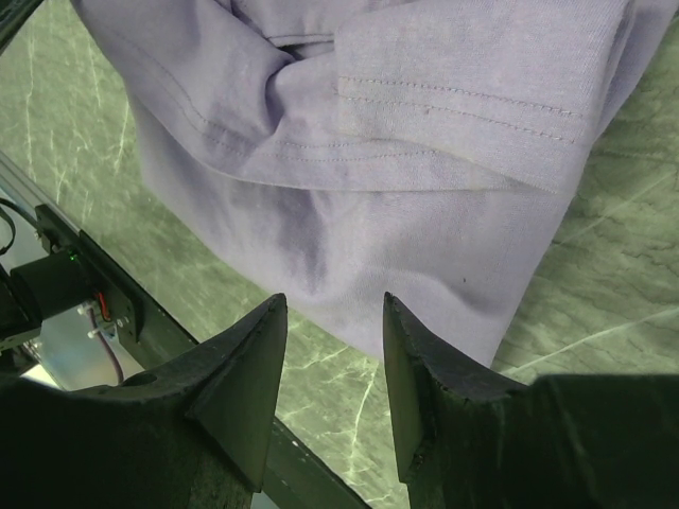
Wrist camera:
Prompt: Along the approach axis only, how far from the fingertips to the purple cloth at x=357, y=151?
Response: 0.057 metres.

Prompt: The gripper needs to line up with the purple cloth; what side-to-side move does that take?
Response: 0.008 metres right.

